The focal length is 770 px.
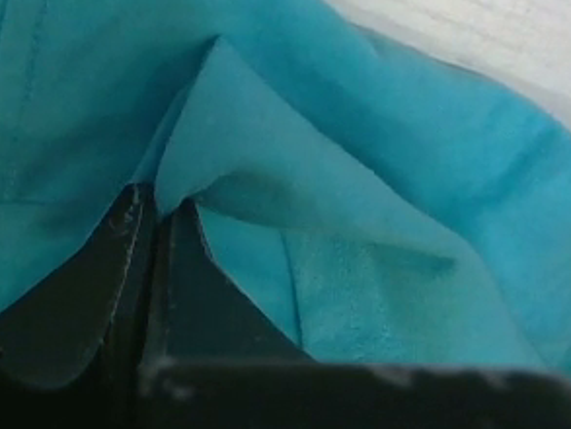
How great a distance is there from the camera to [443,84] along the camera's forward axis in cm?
17.6

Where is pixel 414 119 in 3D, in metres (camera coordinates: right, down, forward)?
(0.029, -0.022, 0.178)

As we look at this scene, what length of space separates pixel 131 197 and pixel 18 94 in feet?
0.093

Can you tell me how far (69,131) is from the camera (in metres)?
0.143

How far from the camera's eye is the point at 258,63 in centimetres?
15.6

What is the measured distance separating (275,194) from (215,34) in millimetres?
35

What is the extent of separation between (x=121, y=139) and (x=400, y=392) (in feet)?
0.408

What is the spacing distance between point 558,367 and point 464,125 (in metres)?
0.099

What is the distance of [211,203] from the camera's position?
160 mm

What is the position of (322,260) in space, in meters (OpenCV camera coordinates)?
(0.008, 0.010, 0.184)

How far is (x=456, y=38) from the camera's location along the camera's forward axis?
178 millimetres

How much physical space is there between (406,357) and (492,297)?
2.8 centimetres

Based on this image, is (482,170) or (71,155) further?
(482,170)

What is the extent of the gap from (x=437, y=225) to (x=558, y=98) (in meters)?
0.047

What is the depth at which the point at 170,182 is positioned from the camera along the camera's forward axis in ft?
0.480

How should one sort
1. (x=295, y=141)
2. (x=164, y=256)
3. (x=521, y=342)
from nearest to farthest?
1. (x=164, y=256)
2. (x=295, y=141)
3. (x=521, y=342)

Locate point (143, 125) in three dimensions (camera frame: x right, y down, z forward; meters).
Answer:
(-0.029, -0.018, 0.151)

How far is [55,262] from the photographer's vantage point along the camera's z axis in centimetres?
15.5

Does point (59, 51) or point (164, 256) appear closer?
point (164, 256)

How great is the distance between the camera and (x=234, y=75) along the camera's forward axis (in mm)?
149

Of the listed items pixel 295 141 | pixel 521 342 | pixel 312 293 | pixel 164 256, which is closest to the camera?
pixel 164 256

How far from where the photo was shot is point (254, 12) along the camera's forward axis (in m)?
0.148

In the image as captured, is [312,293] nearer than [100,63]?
No
